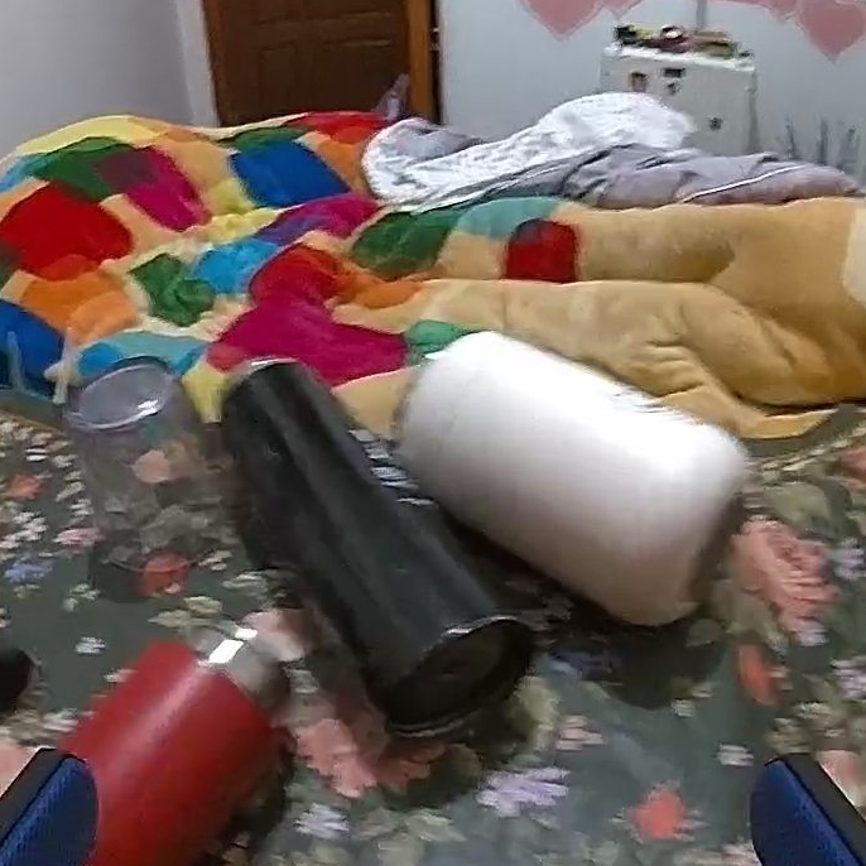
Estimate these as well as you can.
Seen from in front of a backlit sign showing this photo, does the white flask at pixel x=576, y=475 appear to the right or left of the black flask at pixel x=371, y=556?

Right.

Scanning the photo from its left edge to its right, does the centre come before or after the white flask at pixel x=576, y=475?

Before.

